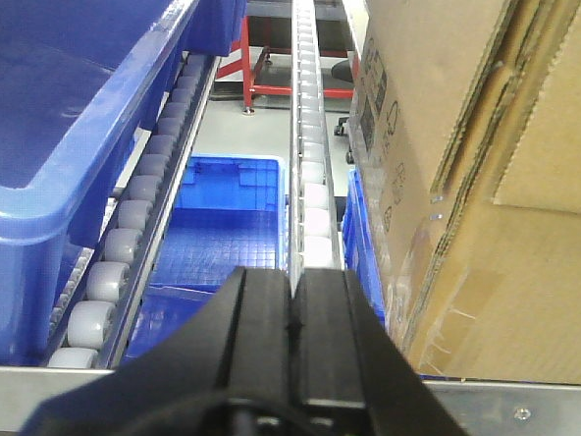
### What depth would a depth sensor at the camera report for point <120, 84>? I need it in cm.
28.3 cm

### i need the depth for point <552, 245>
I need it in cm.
22.2 cm

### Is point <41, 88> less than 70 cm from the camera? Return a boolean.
True

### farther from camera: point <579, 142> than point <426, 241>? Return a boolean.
False

